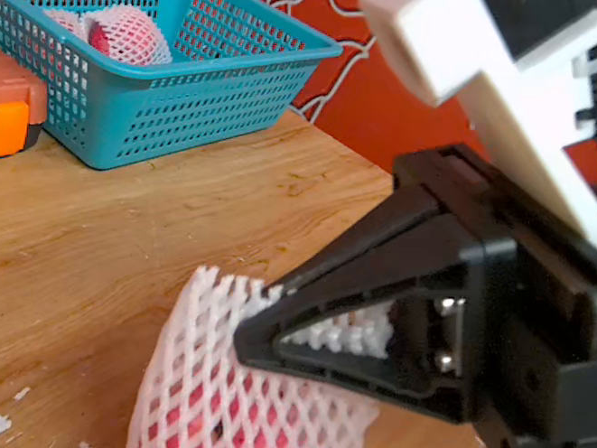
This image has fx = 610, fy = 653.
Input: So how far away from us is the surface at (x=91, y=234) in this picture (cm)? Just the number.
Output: 41.6
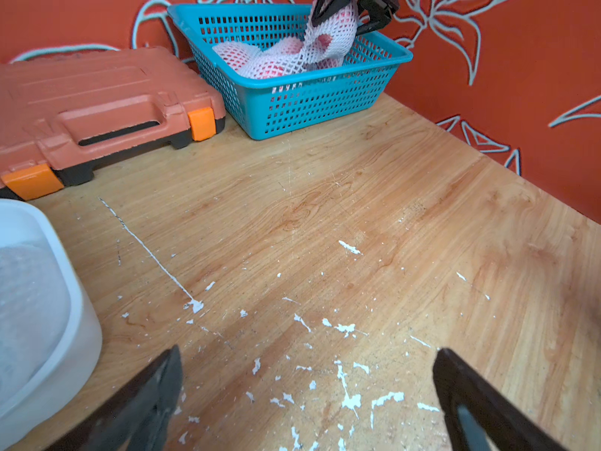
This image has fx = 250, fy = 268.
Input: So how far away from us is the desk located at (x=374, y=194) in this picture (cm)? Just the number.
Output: 36.3
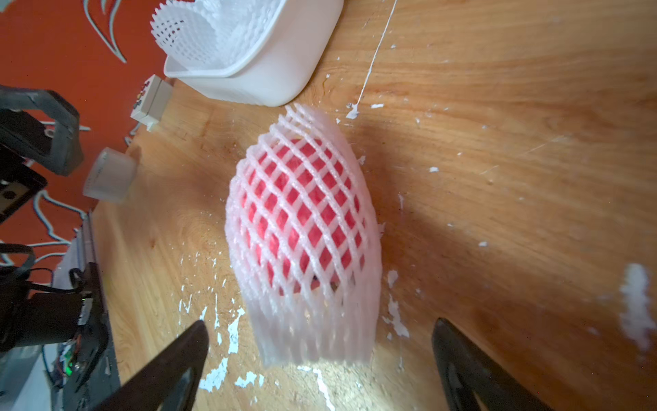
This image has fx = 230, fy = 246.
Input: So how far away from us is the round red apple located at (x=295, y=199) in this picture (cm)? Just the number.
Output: 10.3
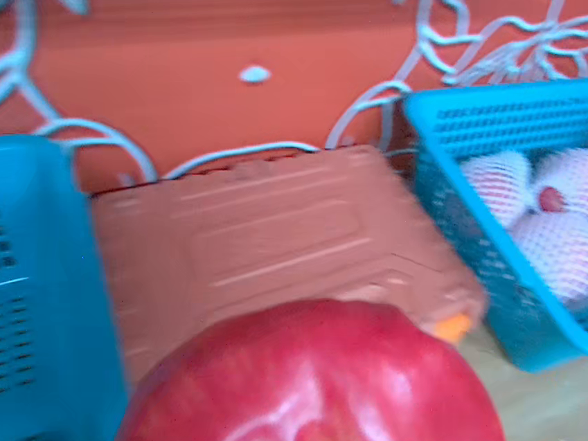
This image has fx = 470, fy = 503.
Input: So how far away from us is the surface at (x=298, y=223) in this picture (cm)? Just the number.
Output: 37.2
